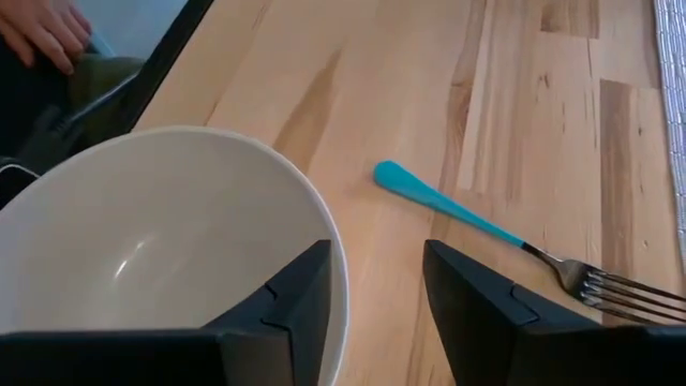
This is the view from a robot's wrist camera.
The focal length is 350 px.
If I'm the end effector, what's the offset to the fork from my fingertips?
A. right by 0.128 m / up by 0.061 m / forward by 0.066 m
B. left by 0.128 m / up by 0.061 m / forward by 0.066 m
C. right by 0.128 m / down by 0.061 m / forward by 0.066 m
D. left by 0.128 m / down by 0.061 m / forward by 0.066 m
C
